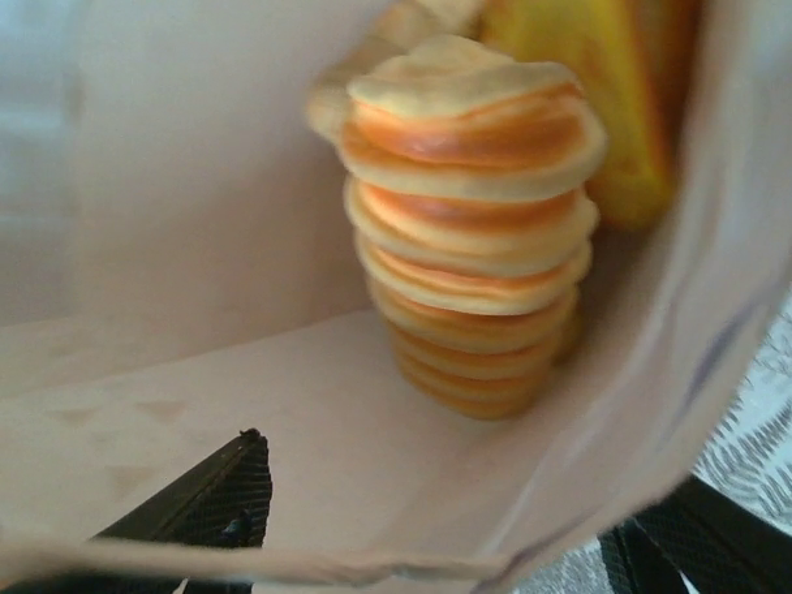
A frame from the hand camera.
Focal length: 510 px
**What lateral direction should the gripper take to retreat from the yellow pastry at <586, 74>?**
Left.

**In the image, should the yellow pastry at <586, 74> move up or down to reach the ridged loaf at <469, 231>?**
Down.

